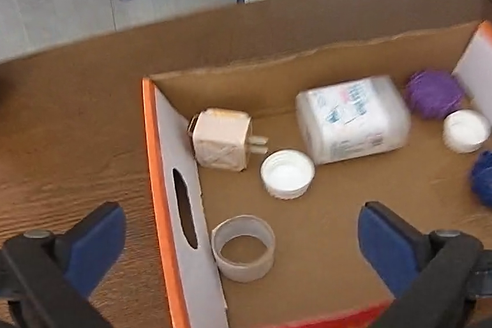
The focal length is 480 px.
Sweeping your eyes across from the left edge, would the purple lid be seen after or before the midpoint?
(A) before
(B) after
(B)
If the image were rotated a full 360 degrees, which side would the purple lid be on, left or right?
(A) left
(B) right
(B)
